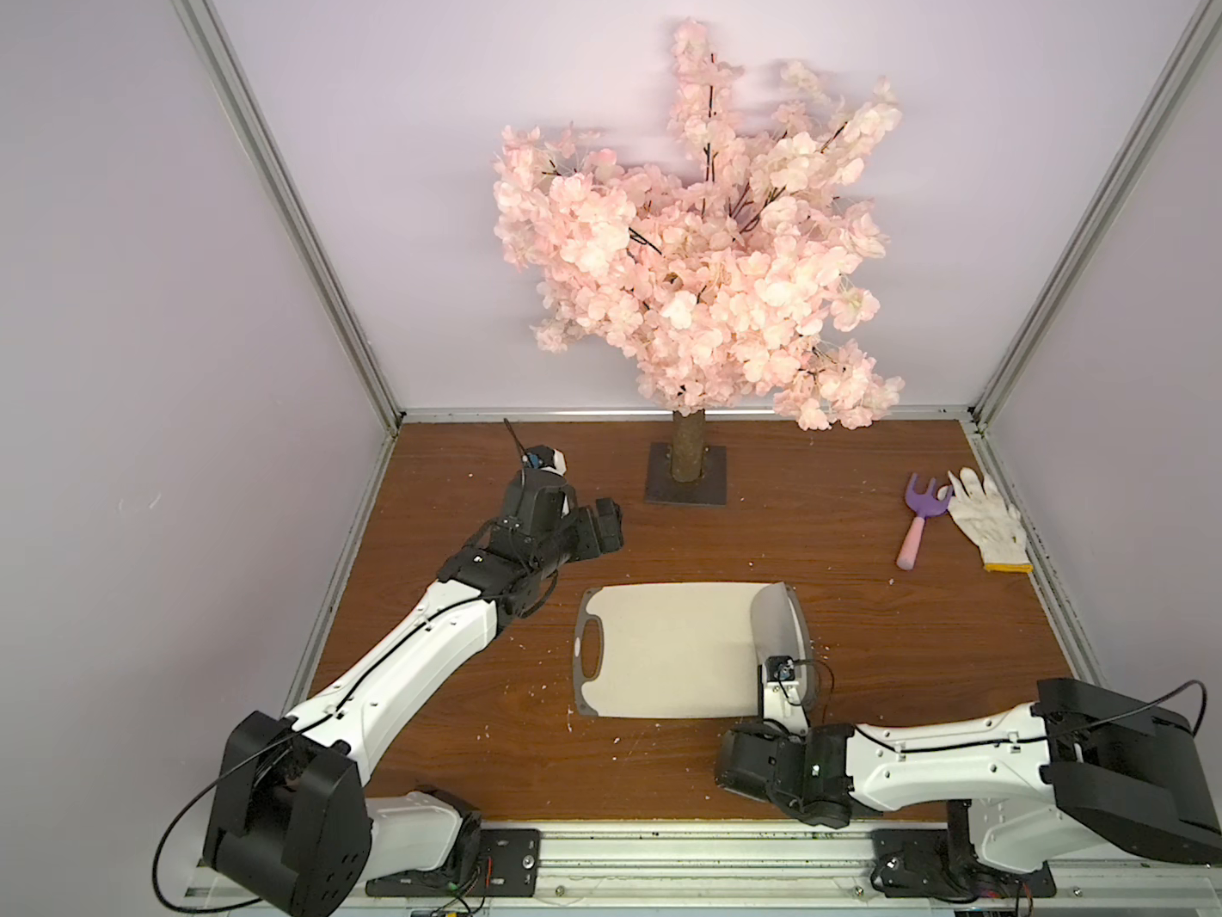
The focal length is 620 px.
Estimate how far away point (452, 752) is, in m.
0.84
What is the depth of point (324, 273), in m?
1.00
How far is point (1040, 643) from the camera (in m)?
0.94
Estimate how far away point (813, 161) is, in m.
0.68
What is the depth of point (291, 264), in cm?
96.6
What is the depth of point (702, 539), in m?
1.05
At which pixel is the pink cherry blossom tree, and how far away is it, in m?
(730, 269), 0.659 m
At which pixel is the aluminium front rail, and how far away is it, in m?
(574, 864), 0.763 m
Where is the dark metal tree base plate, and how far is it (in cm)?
(661, 484), 112.5 cm
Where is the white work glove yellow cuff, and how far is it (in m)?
(998, 530), 1.054 m
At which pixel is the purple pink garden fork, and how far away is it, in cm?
(928, 503), 107.5 cm
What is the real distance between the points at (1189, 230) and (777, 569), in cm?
79.4
